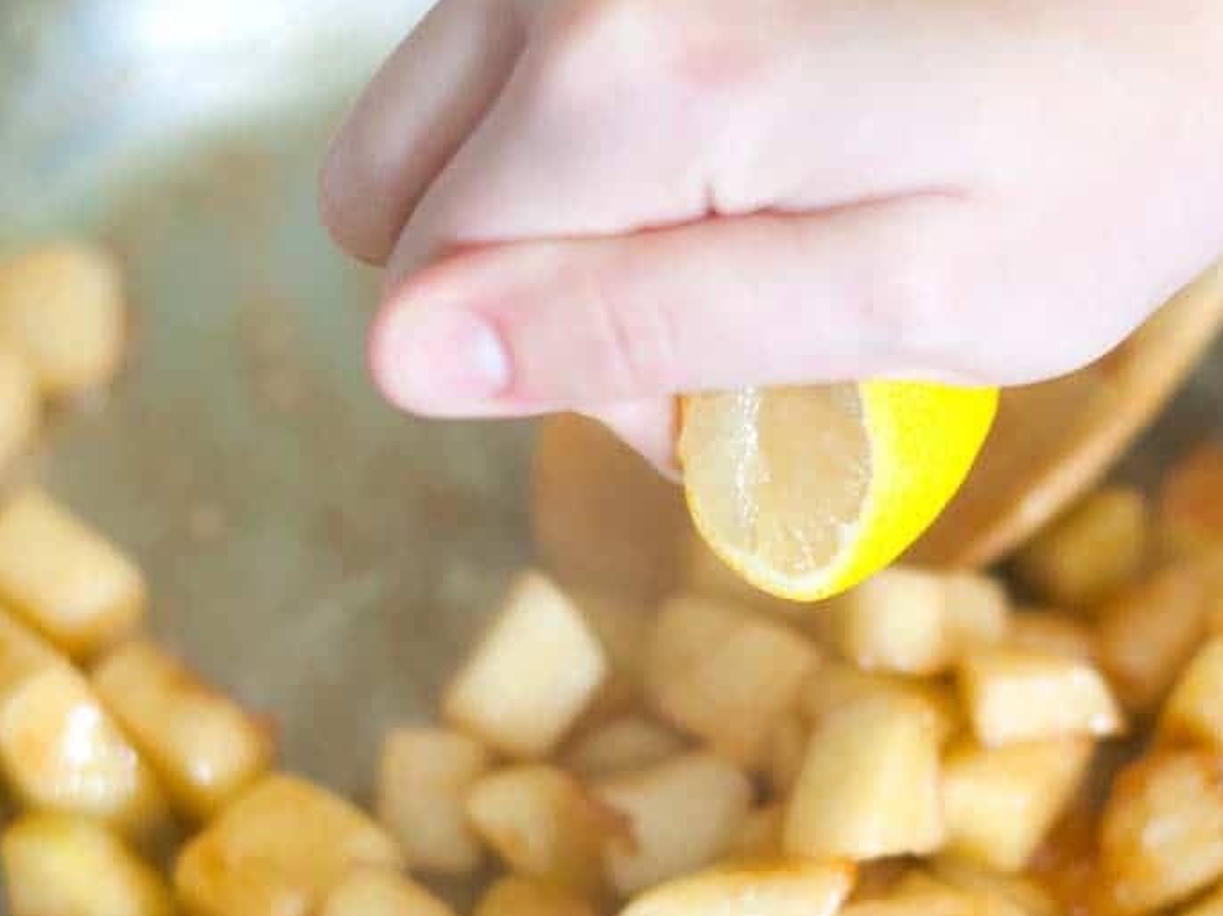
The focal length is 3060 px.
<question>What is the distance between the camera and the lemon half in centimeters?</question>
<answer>37.6 centimetres</answer>
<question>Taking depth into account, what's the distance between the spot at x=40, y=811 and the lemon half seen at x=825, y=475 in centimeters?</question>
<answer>13.5 centimetres</answer>
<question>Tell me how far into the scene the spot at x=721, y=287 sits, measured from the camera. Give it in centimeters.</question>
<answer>33.2 centimetres</answer>
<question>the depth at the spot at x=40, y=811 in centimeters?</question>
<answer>44.1 centimetres</answer>
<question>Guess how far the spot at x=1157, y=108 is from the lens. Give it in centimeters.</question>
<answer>34.5 centimetres</answer>
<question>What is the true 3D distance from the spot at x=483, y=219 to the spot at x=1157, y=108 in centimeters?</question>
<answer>7.7 centimetres</answer>
